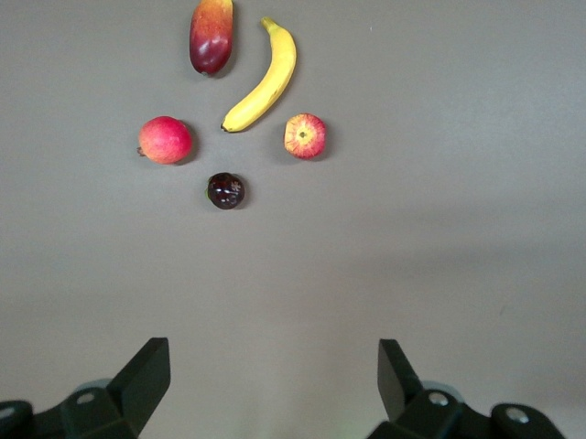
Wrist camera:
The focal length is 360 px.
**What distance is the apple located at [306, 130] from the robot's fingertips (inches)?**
around 16.7in

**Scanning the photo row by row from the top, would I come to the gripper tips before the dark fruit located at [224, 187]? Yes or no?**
no

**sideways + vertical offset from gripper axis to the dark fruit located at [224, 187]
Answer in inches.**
left: 4.1in and up: 3.3in

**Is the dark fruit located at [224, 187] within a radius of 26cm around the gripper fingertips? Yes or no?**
no

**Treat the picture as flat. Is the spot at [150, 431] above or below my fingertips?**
below

